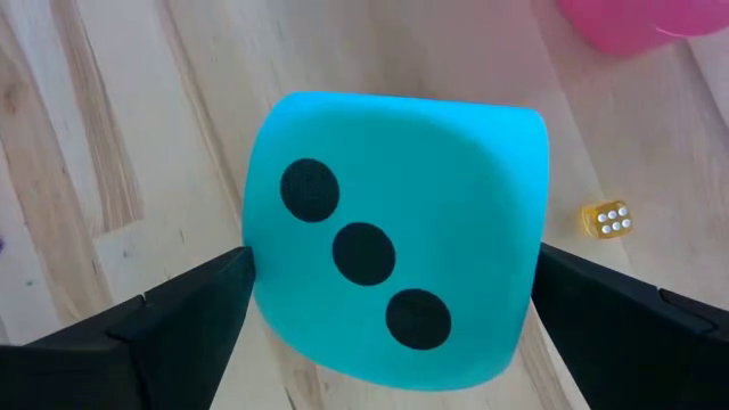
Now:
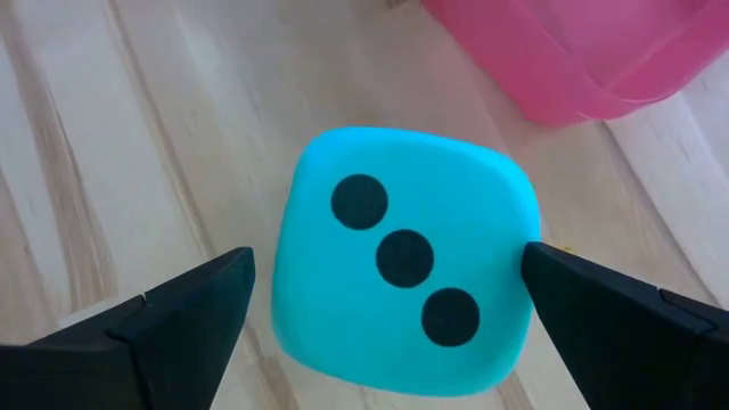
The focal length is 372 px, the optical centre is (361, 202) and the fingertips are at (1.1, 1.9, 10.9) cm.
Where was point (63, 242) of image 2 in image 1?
[94, 163]
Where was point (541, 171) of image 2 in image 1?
[600, 110]
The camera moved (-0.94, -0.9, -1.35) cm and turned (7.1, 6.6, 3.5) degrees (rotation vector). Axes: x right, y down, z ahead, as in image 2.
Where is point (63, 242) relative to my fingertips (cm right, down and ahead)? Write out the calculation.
Same point in image 1: (94, 163)
Lens distortion: small
With the camera's turn undone = (94, 163) rotated by (-7.1, -6.6, -3.5) degrees = (23, 227)
Shift in x = 23 - 63 = -40 px
Pixels from centre = 23 - 361 = -338 px
Depth = (focal length * move right - pixels from centre * move ahead) / shift = (372 * (-0.94) - (-338) * (-1.35)) / (-40) = (-349.68 - 456.3) / (-40) = -805.98 / (-40) = 20.1 cm
Right of the camera ~ -16.3 cm
Down from the camera ~ 2.2 cm
From the fingertips = (right, down, depth) - fingertips = (-16.3, 2.2, 20.1) - (1.1, 1.9, 10.9) = (-17.4, 0.3, 9.2) cm
Between the fingers? no
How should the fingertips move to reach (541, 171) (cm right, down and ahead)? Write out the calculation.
Same point in image 1: (600, 110)
Lens distortion: small
With the camera's turn undone = (600, 110) rotated by (-7.1, -6.6, -3.5) degrees = (535, 150)
Shift in y = 150 - 171 = -21 px
Pixels from centre = 150 - 202 = -52 px
Depth = (focal length * move down - pixels from centre * move ahead) / shift = (372 * (-0.9) - (-52) * (-1.35)) / (-21) = (-334.8 - 70.2) / (-21) = -405 / (-21) = 19.3 cm
Right of the camera = (x - centre x) * depth / focal length = (541 - 361) * 19.3 / 372 = 9.3 cm
Down from the camera = (y - centre y) * depth / focal length = (171 - 202) * 19.3 / 372 = -1.6 cm
From the fingertips = (right, down, depth) - fingertips = (9.3, -1.6, 19.3) - (1.1, 1.9, 10.9) = (8.2, -3.5, 8.4) cm
Between the fingers? no
